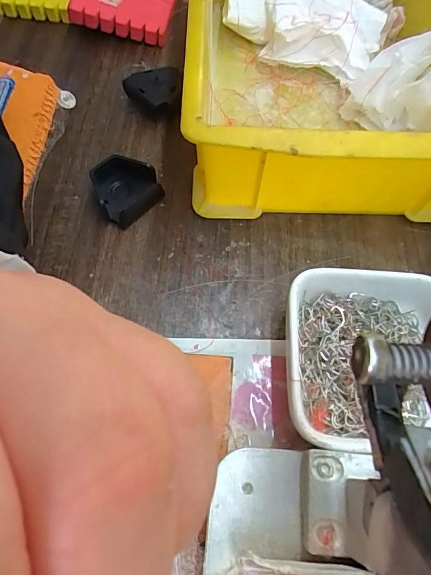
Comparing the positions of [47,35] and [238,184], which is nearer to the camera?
[238,184]

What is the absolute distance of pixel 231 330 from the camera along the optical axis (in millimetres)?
214

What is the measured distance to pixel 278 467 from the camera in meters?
0.169

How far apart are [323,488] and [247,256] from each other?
12.4cm

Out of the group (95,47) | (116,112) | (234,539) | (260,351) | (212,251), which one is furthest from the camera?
(95,47)

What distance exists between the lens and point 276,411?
0.647ft

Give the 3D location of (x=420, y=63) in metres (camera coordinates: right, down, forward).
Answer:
(0.128, -0.140, 0.230)

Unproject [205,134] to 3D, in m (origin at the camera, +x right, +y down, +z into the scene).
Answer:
(-0.004, -0.069, 0.173)

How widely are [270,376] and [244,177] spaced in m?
0.105

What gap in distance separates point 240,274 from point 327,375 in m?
0.074

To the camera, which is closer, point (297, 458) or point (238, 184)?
point (297, 458)

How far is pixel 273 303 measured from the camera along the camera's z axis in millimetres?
220

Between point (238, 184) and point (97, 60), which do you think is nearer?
point (238, 184)

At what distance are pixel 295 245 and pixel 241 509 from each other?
0.458 ft

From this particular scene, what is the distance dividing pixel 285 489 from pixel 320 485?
1.6 cm

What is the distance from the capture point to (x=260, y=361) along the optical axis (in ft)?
0.680

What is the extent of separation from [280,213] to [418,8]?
22.3 centimetres

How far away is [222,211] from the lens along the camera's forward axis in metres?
0.233

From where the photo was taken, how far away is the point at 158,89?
0.266m

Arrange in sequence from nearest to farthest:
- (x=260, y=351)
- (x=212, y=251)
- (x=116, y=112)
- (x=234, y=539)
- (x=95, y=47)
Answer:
(x=234, y=539) → (x=260, y=351) → (x=212, y=251) → (x=116, y=112) → (x=95, y=47)

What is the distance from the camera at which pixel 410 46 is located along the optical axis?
231 mm

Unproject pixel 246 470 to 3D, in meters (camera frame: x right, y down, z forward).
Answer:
(0.013, 0.074, 0.168)

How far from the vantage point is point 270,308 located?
8.64 inches
